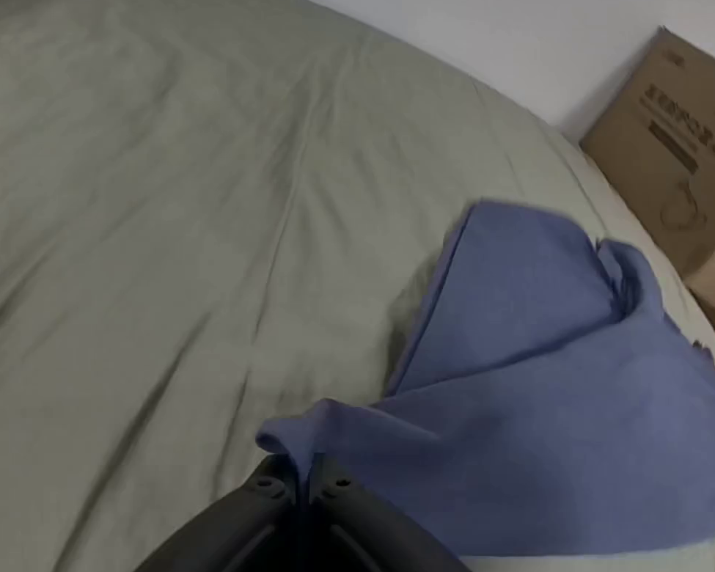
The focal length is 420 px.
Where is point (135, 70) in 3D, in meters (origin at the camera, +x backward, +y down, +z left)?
(-0.298, -0.192, 0.190)

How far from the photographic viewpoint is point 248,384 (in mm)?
173

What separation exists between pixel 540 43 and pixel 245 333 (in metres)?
1.167

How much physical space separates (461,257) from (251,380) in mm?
200

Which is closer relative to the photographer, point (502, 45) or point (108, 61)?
point (108, 61)

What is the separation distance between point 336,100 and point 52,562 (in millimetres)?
454

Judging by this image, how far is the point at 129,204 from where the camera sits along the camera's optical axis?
0.204 m

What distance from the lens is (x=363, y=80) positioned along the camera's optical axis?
518 mm

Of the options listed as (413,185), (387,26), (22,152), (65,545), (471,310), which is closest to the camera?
(65,545)

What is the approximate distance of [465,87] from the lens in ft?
2.710

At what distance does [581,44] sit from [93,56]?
120.1 centimetres

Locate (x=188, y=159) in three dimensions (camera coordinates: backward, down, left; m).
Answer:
(-0.251, -0.084, 0.110)

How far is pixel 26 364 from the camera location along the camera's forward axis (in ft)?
0.417

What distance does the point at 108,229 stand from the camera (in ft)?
0.610

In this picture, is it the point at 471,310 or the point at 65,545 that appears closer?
the point at 65,545

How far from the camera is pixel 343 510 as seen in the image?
0.257ft

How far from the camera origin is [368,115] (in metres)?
0.434

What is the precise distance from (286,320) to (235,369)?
0.133 ft

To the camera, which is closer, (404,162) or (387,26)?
(404,162)

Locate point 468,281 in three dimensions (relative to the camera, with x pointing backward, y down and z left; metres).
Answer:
(-0.299, -0.003, -0.082)

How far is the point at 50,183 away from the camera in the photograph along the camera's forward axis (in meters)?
0.185

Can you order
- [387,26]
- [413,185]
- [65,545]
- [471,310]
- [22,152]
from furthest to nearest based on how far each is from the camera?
1. [387,26]
2. [413,185]
3. [471,310]
4. [22,152]
5. [65,545]
